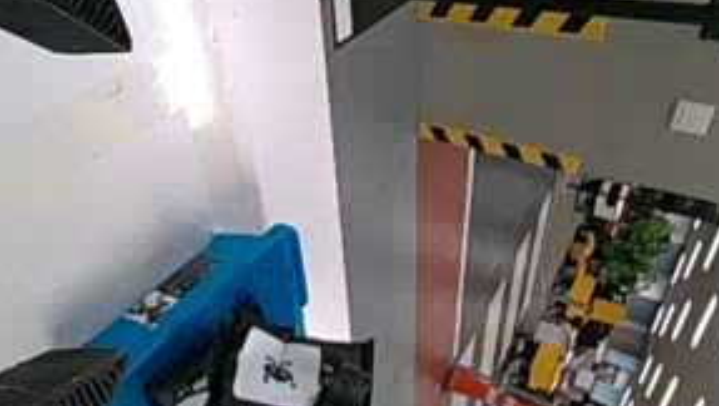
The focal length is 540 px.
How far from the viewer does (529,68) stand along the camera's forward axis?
2.382 meters

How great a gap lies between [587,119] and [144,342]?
2.325 meters

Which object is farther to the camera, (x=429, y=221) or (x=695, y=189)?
(x=429, y=221)

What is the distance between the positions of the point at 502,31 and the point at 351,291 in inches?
55.56

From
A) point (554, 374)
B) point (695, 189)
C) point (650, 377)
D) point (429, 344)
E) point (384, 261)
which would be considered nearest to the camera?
point (695, 189)

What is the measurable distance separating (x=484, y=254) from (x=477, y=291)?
376 mm

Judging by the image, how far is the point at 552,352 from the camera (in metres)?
8.216

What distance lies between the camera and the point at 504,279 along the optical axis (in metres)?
5.954

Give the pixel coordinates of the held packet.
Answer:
(276, 374)

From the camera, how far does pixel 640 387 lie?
30.924ft

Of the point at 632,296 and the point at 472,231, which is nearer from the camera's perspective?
the point at 472,231

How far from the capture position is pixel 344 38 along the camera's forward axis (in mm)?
2036

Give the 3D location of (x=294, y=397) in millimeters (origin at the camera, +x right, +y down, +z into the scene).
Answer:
(-55, 162, 449)

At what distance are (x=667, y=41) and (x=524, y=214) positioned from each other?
4.023 metres

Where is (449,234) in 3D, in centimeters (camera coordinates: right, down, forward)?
(62.7, 22.1, 388.1)

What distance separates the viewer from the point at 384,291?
10.286 feet

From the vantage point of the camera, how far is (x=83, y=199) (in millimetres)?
388

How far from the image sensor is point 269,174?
0.577 meters
